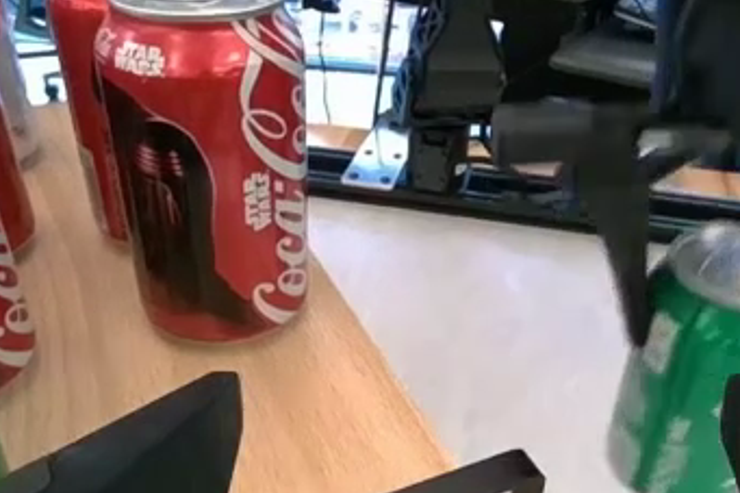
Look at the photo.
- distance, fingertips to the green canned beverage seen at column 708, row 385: 20.3 centimeters
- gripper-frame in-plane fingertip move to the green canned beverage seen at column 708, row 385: right by 11.3 centimeters, then down by 7.7 centimeters
